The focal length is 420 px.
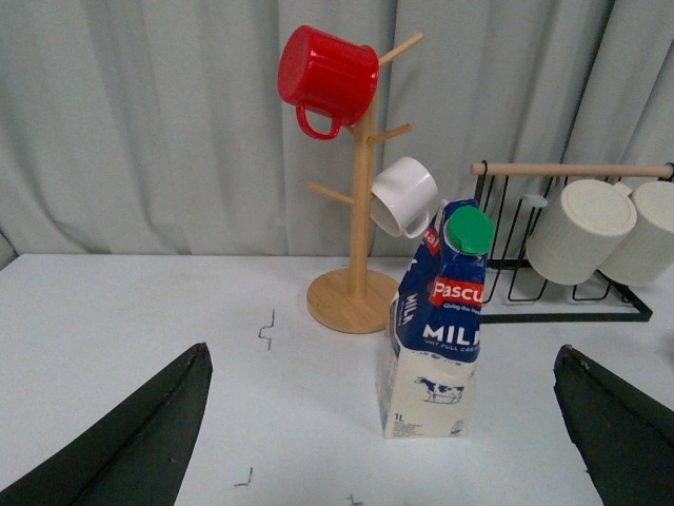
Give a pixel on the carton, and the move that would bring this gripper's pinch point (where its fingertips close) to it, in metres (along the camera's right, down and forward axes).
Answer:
(437,327), offset (0.061, 0.026, 0.191)

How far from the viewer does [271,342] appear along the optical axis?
482 millimetres

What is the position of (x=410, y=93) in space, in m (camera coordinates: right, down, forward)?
(0.083, -0.190, 0.479)

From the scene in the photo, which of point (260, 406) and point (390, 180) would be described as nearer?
point (260, 406)

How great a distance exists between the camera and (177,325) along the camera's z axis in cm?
50.3

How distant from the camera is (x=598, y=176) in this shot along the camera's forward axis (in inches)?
19.18

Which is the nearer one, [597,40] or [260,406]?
[260,406]

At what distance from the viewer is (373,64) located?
369mm

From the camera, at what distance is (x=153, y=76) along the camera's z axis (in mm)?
471

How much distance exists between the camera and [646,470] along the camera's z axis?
0.243ft

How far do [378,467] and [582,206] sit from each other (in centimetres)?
32.5

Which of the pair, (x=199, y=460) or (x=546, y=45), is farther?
(x=546, y=45)

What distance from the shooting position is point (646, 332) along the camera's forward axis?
0.504 metres

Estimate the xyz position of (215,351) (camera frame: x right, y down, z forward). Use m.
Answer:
(-0.136, 0.103, 0.468)

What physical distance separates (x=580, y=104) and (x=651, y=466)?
553 mm

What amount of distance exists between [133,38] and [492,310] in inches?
20.58

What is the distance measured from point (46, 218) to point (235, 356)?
364 millimetres

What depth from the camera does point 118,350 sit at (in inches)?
18.36
